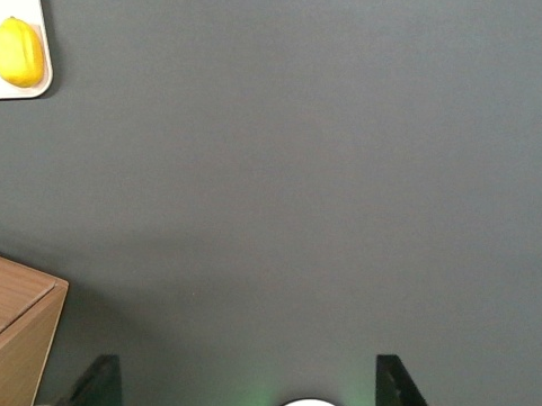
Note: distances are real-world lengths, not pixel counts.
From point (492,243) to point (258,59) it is 436 mm.
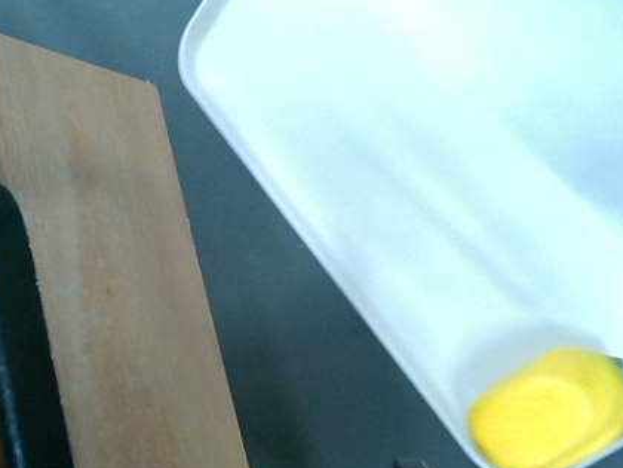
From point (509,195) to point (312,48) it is 160 mm.
